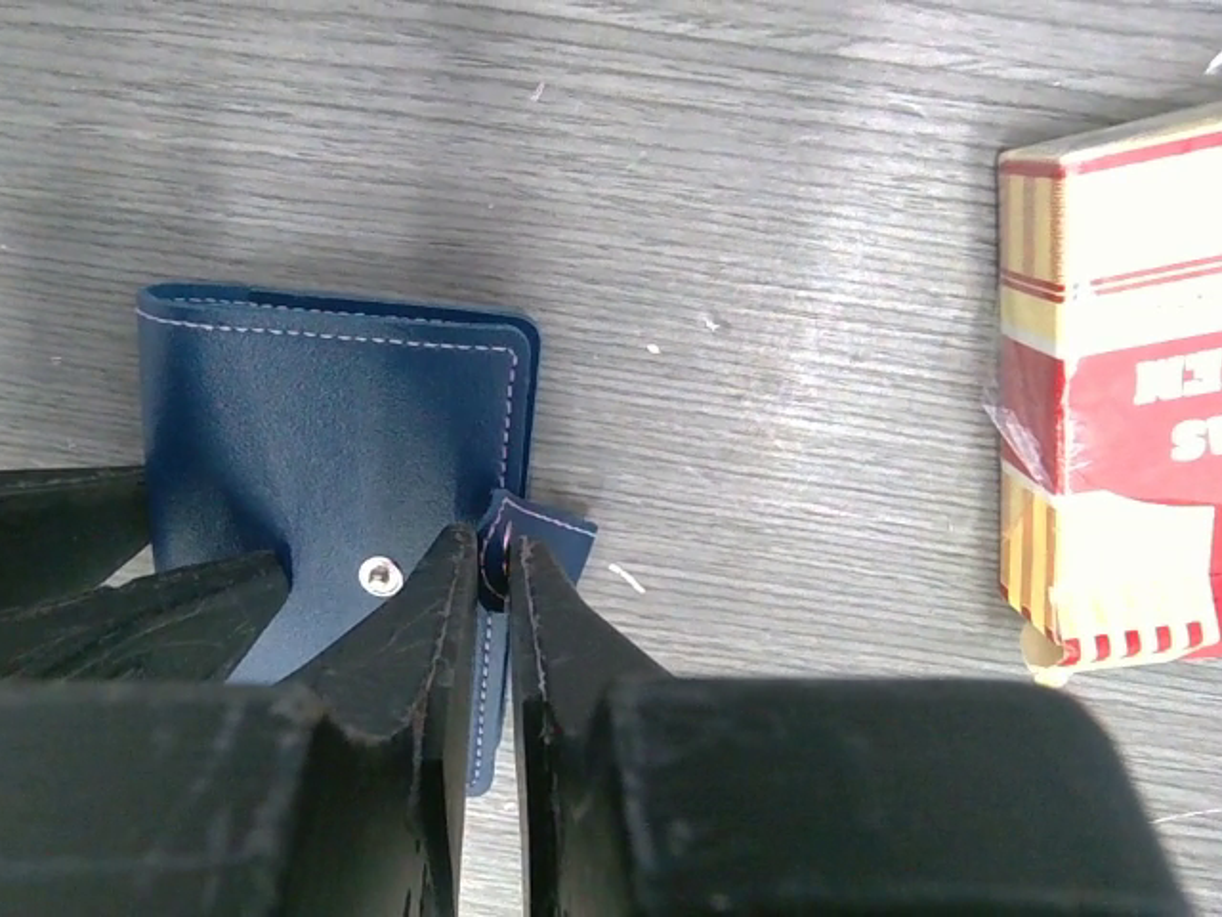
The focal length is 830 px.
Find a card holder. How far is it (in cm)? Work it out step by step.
Position in the image: (338, 409)
Edges: (147, 475), (487, 506)
Size in pixels = √((487 - 147)² + (506 - 475)²) = 341 px
Real size ≈ 6.8 cm
Distance = focal length · real size / size in pixels = 830 · 6.8 / 341 = 16.6 cm
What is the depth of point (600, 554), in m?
0.179
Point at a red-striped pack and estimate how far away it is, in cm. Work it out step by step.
Position in the image: (1154, 415)
Edges: (1154, 119), (1154, 660)
Size in pixels = 660 - 119 = 541 px
Real size ≈ 9.4 cm
Distance = focal length · real size / size in pixels = 830 · 9.4 / 541 = 14.4 cm
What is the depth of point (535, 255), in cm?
15.6
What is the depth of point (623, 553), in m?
0.178
